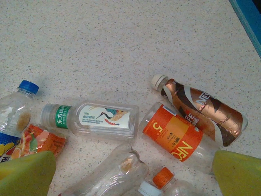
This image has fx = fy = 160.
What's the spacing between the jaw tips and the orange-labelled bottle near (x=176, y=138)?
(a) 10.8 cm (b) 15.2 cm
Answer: b
